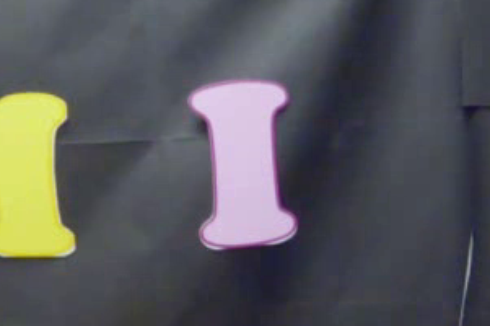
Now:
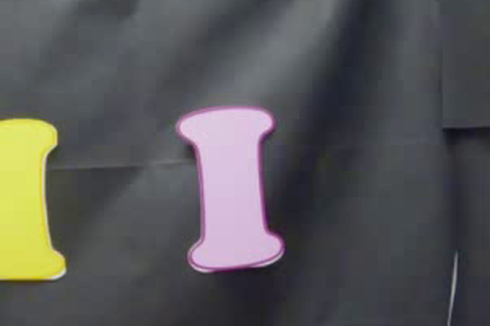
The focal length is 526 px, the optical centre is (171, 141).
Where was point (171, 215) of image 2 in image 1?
[183, 191]
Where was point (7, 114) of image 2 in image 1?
[16, 88]
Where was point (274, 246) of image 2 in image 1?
[287, 224]
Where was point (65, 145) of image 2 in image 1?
[75, 120]
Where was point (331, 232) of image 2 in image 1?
[345, 210]
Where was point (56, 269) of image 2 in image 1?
[65, 246]
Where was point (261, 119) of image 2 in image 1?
[274, 94]
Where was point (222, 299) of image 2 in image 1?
[234, 277]
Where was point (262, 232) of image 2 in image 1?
[275, 209]
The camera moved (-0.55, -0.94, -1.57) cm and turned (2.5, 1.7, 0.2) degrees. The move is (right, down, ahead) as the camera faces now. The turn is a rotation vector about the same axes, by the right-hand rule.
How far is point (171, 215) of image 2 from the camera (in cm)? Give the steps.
Match in image 1: (183, 191)
Lens distortion: too large to triangulate
Estimated depth ≈ 83.2 cm
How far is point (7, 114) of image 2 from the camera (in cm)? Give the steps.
Match in image 1: (16, 88)
Lens distortion: too large to triangulate
Estimated depth ≈ 80.4 cm
